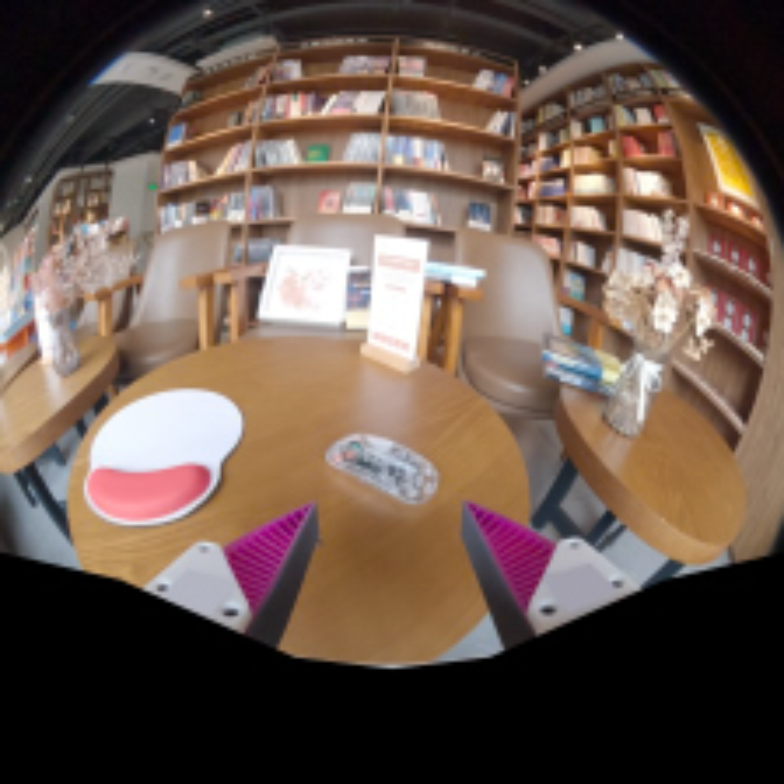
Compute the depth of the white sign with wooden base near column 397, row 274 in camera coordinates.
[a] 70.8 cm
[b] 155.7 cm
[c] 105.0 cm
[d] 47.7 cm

[d] 47.7 cm

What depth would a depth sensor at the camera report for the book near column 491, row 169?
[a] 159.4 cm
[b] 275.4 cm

[a] 159.4 cm

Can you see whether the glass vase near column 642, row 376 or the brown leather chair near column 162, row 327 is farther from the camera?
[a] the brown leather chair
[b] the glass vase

[a] the brown leather chair

